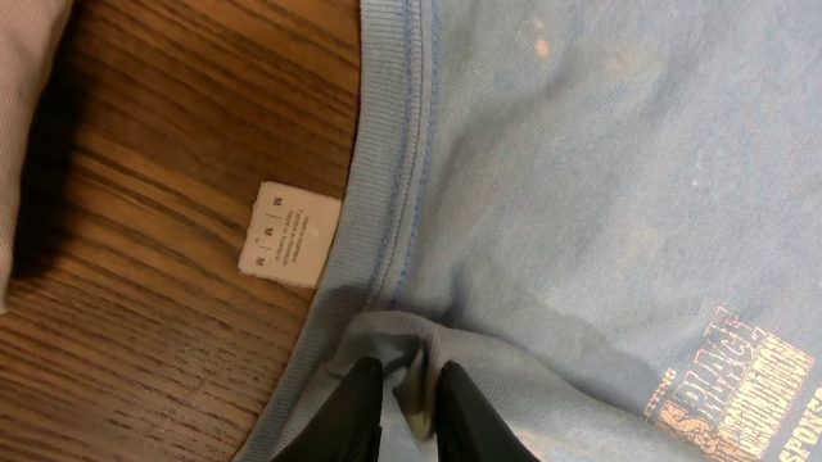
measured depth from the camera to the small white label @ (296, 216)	11.8 centimeters
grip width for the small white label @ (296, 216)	2.2 centimeters
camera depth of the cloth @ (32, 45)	8.4 centimeters
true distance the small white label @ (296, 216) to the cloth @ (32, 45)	6.5 centimeters
